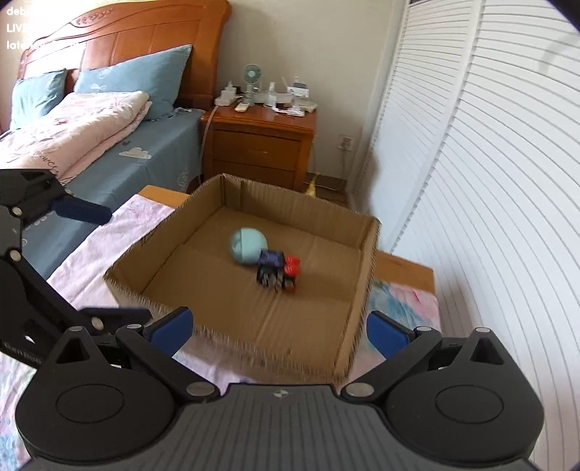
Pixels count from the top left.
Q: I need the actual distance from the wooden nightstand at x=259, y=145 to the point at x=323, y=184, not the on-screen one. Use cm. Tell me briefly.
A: Close to 61.7 centimeters.
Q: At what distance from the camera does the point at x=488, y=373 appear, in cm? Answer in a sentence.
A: The depth is 5.0 centimeters.
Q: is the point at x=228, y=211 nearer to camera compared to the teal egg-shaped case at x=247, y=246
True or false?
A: False.
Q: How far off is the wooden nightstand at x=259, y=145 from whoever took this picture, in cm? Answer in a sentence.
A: The camera is 106.5 centimeters from the wooden nightstand at x=259, y=145.
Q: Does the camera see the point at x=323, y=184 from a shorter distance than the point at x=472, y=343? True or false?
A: False.
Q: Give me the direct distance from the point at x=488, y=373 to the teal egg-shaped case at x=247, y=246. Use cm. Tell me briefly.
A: ~31.1 centimeters
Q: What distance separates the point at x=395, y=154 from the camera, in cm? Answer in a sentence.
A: That's 95.0 centimeters.
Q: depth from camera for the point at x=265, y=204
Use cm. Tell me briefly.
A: Estimated at 41.1 centimeters.
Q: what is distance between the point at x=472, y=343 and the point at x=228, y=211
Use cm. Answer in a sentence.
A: I get 40.1 centimeters.
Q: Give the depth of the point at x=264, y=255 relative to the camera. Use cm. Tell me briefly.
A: Looks like 32.7 centimeters.
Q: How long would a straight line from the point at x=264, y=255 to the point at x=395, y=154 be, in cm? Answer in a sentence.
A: I'd say 86.6 centimeters.
